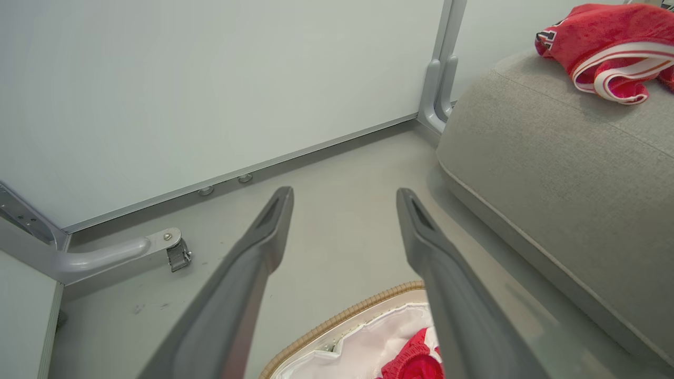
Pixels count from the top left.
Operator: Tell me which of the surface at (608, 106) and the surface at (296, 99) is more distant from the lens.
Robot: the surface at (296, 99)
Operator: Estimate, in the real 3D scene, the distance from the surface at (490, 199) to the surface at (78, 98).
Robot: 73.2 cm
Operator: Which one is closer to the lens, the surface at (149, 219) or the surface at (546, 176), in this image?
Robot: the surface at (546, 176)
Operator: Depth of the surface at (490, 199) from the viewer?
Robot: 48.1 cm
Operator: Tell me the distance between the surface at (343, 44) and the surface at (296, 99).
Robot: 15.6 cm
